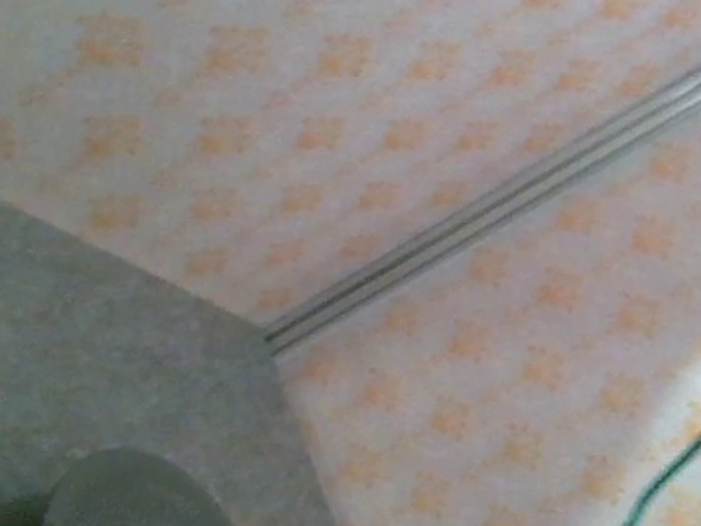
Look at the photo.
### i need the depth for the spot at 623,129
0.897 meters

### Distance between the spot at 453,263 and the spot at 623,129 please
0.256 meters

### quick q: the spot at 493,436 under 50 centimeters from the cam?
no

